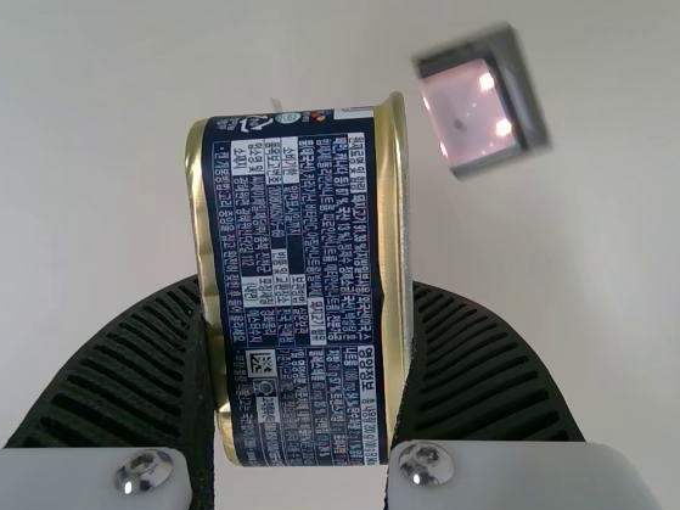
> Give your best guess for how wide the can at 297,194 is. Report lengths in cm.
4.4 cm
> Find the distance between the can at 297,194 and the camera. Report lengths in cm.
9.6 cm
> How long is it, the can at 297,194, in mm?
77 mm
